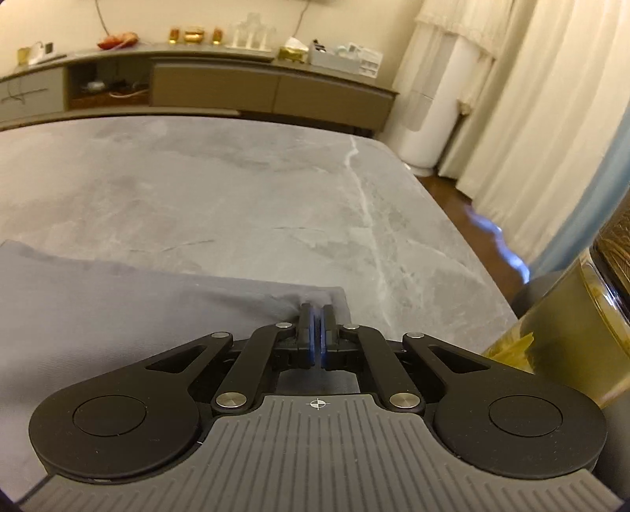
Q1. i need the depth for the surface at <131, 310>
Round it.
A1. The camera is 12 cm from the surface at <131, 310>.

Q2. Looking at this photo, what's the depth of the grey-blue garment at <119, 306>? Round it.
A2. About 12 cm from the camera.

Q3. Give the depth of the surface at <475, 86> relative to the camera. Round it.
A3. That's 123 cm.

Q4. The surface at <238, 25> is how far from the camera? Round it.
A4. Around 106 cm.

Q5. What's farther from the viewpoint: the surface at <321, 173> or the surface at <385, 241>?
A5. I think the surface at <321, 173>.

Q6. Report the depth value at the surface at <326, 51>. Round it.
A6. About 129 cm from the camera.

